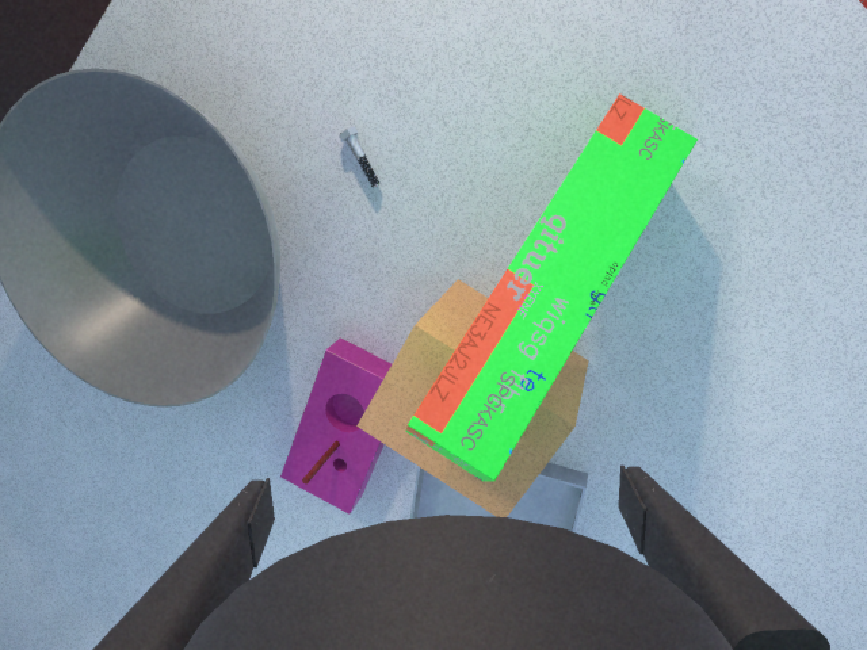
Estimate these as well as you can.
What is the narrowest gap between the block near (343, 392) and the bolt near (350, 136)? 5.0 inches
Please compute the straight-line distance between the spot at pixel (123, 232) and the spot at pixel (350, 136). 8.9 inches
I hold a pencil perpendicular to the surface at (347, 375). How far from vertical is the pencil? 0 degrees
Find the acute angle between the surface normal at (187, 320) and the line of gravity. 56 degrees
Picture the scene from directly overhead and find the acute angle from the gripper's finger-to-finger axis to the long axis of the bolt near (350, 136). 62 degrees
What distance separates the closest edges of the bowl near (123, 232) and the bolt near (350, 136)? 2.5 inches
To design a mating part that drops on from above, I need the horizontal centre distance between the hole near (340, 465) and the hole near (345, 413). 1.9 inches
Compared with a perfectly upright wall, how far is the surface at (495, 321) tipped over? 52 degrees
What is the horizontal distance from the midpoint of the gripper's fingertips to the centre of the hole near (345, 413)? 9.7 inches
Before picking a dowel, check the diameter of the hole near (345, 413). 1.3 inches
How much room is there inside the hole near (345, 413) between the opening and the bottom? 0.6 inches
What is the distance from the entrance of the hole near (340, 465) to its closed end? 0.5 inches
